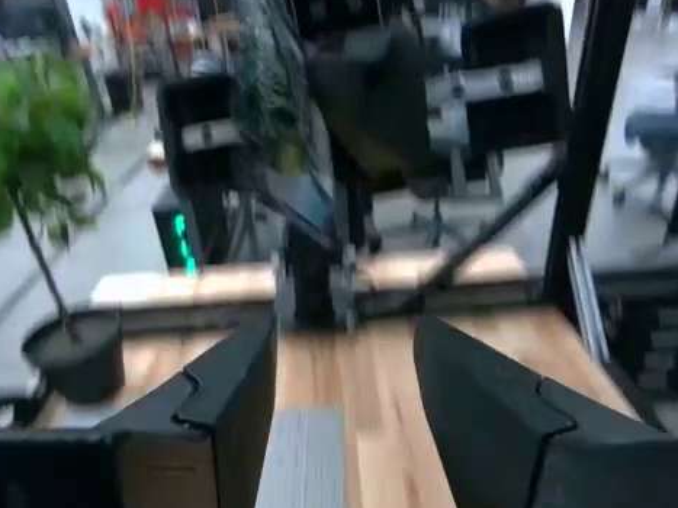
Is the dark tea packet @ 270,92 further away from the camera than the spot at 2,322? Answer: Nope.
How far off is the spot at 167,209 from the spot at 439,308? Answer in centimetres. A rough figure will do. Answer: 166
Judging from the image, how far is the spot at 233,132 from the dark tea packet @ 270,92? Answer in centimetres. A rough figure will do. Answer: 3
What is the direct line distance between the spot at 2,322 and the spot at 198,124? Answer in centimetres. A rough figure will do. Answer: 267
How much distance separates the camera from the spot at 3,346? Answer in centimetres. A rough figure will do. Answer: 213
